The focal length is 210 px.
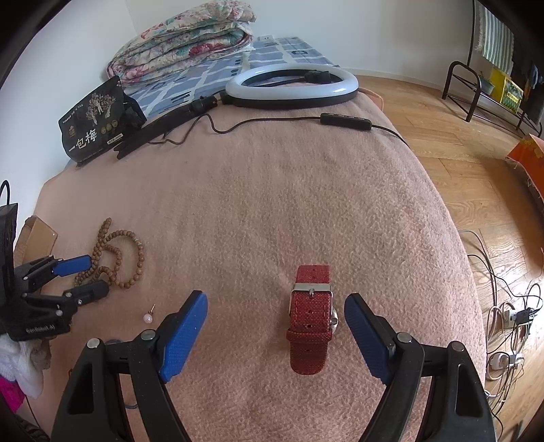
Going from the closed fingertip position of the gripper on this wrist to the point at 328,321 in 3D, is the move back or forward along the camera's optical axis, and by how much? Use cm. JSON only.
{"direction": "back", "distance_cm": 4.2}

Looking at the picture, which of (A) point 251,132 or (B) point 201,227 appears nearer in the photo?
(B) point 201,227

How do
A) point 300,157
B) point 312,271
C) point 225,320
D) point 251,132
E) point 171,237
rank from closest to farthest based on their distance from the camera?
1. point 312,271
2. point 225,320
3. point 171,237
4. point 300,157
5. point 251,132

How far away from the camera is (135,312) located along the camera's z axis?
15.3 cm

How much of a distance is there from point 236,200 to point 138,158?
0.231 m

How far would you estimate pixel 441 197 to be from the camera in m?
0.531

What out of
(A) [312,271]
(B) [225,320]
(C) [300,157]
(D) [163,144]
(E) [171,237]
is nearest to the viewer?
(A) [312,271]

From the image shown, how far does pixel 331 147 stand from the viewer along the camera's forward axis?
0.217m

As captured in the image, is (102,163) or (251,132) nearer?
(251,132)

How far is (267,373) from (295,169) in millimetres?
186

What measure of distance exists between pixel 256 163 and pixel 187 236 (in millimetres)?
108

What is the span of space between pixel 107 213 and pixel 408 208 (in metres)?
0.368

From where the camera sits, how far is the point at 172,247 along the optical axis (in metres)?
0.181

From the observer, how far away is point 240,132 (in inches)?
10.14

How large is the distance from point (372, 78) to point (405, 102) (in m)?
0.415

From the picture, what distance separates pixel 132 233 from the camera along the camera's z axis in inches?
7.73

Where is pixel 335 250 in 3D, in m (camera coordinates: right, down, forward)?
(0.048, 0.011, 0.158)

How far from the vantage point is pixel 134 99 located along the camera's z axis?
0.994 feet

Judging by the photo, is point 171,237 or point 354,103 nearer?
point 171,237

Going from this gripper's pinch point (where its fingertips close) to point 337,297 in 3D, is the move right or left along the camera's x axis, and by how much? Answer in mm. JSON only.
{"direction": "right", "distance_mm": 44}

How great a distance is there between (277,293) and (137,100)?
896 mm

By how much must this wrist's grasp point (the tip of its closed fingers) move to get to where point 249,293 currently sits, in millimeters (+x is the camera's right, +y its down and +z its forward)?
(-19, 6, 22)

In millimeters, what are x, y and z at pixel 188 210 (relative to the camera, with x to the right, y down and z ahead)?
(-88, -27, 201)

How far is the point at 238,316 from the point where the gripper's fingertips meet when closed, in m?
0.038

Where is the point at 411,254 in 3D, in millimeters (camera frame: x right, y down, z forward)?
(114, 15, 146)

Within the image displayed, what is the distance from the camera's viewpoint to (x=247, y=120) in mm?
273

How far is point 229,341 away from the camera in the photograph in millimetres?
135
